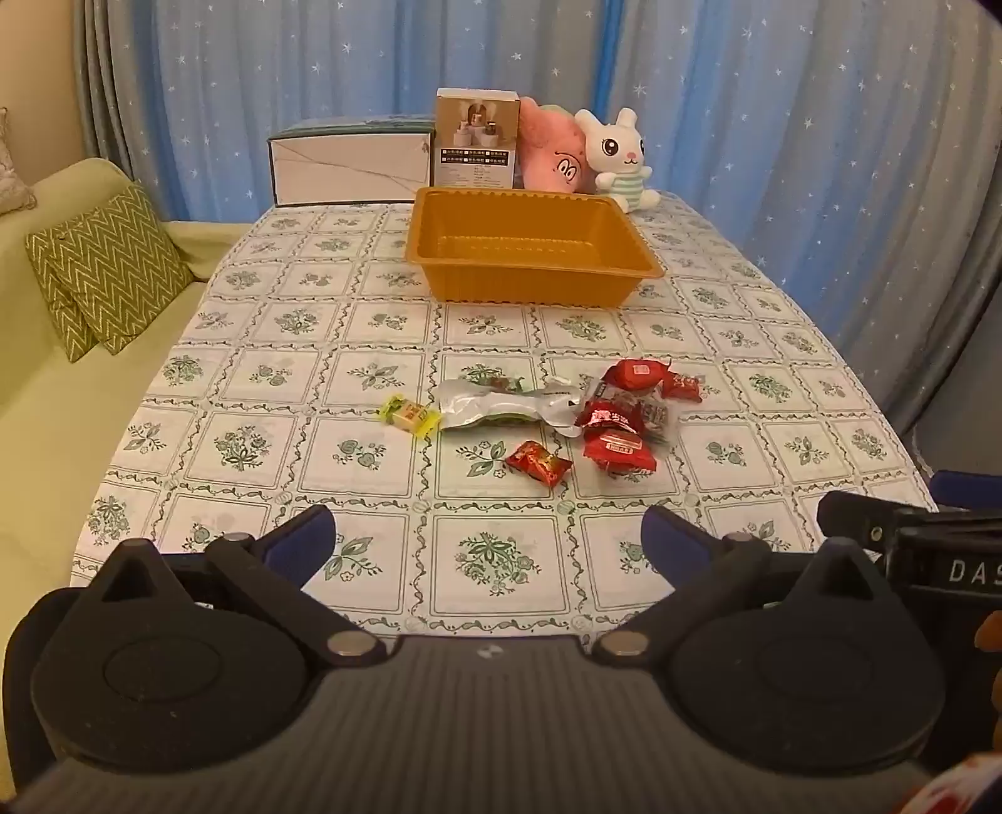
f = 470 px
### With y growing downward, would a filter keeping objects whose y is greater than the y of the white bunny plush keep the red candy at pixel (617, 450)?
Yes

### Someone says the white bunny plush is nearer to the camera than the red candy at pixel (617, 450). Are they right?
No

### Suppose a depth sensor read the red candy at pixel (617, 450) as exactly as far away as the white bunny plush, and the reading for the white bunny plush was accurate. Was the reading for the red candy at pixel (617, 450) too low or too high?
Too high

